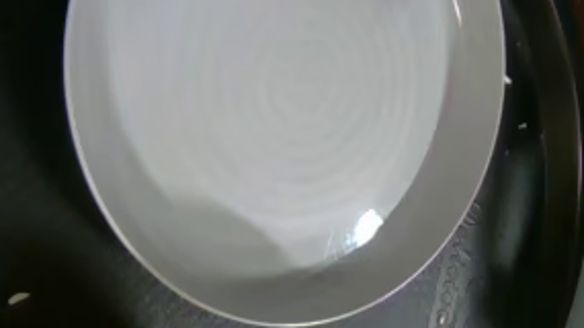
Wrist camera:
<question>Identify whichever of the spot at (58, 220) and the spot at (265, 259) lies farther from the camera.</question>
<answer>spot at (265, 259)</answer>
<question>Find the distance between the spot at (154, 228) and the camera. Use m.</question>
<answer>0.239</answer>
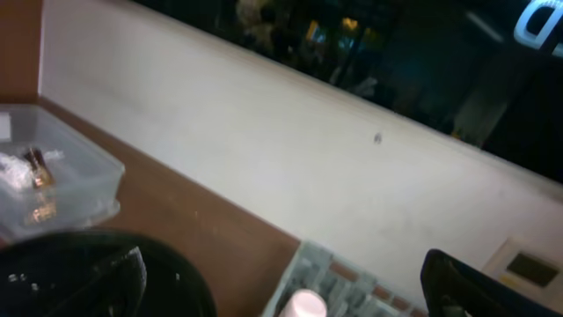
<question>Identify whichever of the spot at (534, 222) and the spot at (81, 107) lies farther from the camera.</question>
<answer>spot at (81, 107)</answer>
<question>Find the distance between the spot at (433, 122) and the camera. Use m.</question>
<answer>0.612</answer>
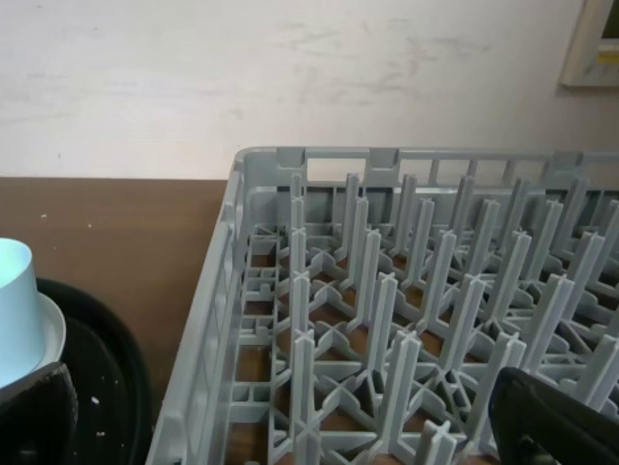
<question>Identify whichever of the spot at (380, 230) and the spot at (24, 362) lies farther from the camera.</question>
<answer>spot at (380, 230)</answer>
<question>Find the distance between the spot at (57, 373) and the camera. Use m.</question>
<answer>0.085</answer>
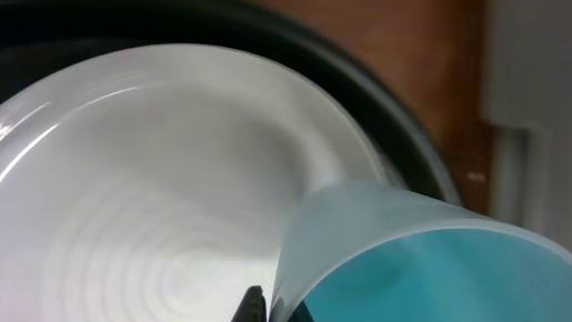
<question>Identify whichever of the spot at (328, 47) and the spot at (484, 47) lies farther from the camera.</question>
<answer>spot at (484, 47)</answer>
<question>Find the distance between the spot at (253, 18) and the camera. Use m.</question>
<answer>0.142</answer>
